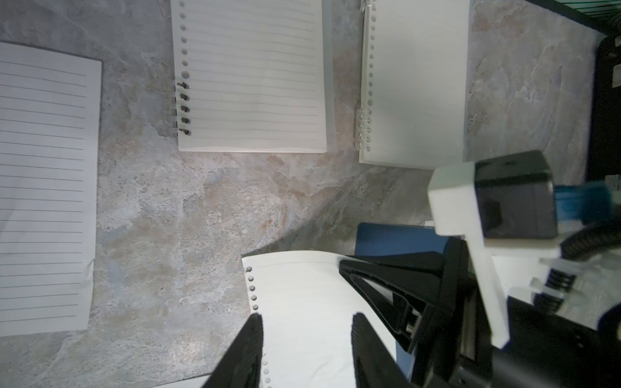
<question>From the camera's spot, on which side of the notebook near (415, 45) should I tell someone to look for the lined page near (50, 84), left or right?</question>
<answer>Left.</answer>
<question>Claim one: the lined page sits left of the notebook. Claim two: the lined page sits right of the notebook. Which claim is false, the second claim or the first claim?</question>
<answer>The second claim.</answer>
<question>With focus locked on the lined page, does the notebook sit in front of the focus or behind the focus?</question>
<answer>Behind the focus.</answer>
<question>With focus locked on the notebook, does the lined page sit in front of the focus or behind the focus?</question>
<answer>In front of the focus.</answer>
